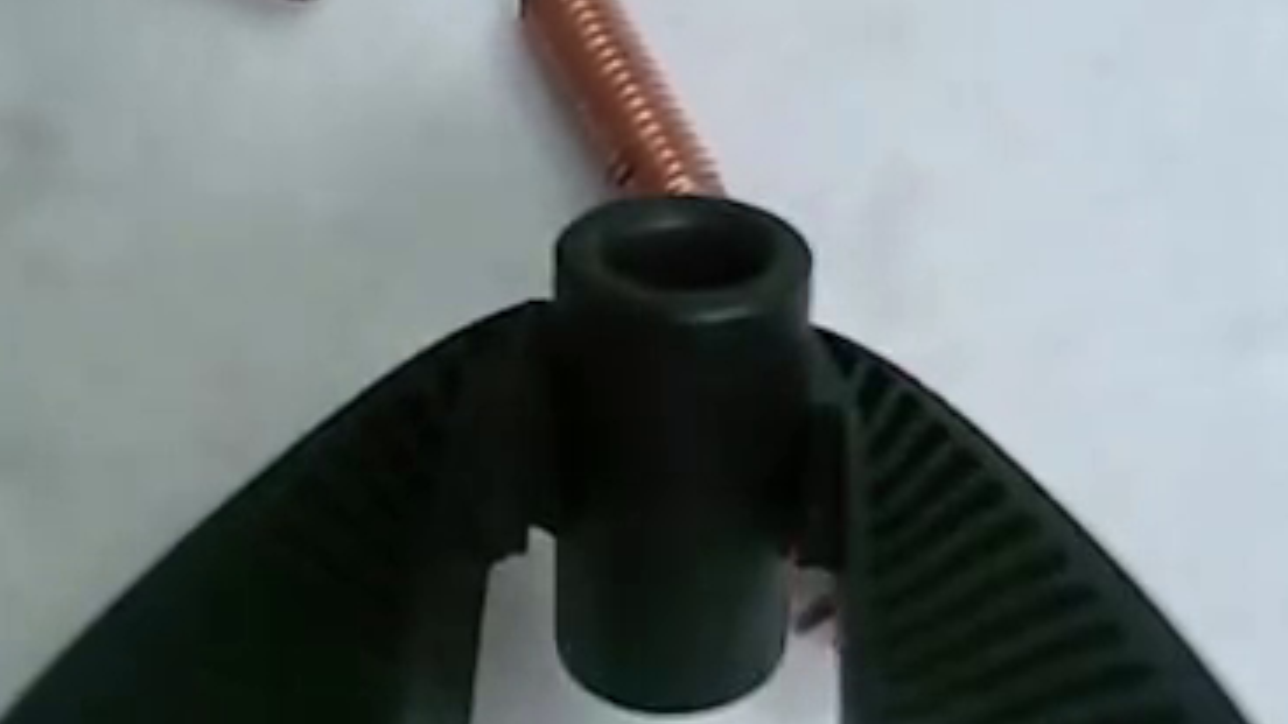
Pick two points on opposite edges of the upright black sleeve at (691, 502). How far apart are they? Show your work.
Physical size ~ 4.1 cm
Endpoints: (687, 712), (698, 198)
Size in the image = sqrt((698 - 687)**2 + (712 - 198)**2) = 514 px
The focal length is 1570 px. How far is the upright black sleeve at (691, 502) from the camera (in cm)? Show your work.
Depth = focal length * physical size / size in the image = 1570 * 4.1 / 514 = 12.5 cm
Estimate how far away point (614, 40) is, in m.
0.156
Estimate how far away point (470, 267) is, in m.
0.158
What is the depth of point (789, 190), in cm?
16.0
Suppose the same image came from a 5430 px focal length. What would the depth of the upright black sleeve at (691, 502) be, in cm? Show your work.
Depth = focal length * physical size / size in the image = 5430 * 4.1 / 514 = 43.3 cm
